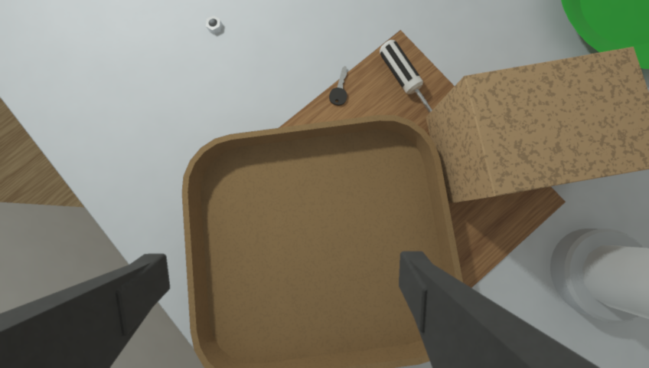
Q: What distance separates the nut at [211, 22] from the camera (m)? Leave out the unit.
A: 0.343
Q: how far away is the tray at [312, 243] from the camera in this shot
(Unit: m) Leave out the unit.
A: 0.306
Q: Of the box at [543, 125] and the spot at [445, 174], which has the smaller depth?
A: box at [543, 125]
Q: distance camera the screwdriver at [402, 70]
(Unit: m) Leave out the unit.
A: 0.311
